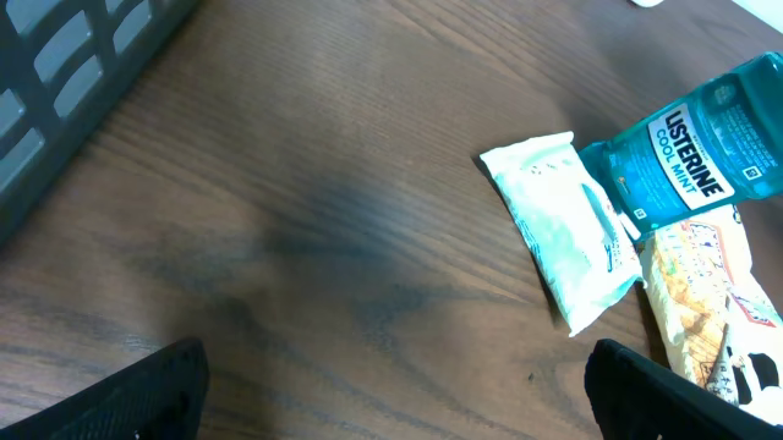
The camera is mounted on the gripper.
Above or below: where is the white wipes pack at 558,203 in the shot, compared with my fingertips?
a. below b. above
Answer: b.
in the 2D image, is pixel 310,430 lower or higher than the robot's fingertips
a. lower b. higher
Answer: a.
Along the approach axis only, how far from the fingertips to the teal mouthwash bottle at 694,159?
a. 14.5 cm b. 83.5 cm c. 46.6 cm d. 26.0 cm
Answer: a.
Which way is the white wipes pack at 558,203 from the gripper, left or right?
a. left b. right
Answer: b.
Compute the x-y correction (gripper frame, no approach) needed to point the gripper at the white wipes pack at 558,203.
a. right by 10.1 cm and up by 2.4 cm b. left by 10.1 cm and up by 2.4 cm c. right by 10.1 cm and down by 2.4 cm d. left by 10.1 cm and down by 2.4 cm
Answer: c.
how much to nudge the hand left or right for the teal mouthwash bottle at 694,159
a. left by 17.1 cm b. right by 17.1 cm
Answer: b.
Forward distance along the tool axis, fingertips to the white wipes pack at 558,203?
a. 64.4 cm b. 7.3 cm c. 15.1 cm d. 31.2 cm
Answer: c.
